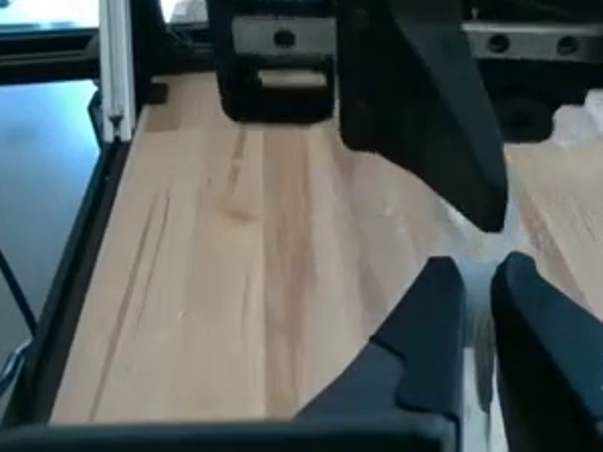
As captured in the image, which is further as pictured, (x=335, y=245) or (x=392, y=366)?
(x=335, y=245)

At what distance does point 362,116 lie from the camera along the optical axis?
175 millimetres

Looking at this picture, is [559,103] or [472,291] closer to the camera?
[472,291]

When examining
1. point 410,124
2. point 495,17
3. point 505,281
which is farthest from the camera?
point 495,17

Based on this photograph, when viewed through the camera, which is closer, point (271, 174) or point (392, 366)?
point (392, 366)

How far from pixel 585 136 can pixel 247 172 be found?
259 mm

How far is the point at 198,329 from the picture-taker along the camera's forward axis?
364 mm

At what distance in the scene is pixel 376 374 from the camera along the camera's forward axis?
0.222ft

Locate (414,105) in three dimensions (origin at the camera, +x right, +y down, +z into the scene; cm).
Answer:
(2.6, -2.7, 14.4)

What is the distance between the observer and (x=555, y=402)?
66mm

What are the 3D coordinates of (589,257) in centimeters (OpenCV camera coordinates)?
(17.5, 2.0, 37.6)

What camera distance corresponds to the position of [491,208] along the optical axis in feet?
0.382

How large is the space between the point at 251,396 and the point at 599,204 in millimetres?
255

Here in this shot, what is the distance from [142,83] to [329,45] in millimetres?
414

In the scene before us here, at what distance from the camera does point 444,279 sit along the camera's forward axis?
0.308 feet

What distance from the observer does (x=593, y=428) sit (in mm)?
55

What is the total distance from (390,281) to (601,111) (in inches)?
10.33

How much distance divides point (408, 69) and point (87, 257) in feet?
1.044

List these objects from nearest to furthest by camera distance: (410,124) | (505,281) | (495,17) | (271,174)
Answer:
(505,281), (410,124), (495,17), (271,174)

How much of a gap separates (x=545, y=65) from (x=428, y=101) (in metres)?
0.063

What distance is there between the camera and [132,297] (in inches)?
15.28

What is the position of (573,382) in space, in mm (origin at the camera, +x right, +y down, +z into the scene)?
(27, 16, 63)

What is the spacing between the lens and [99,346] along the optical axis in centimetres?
36.3
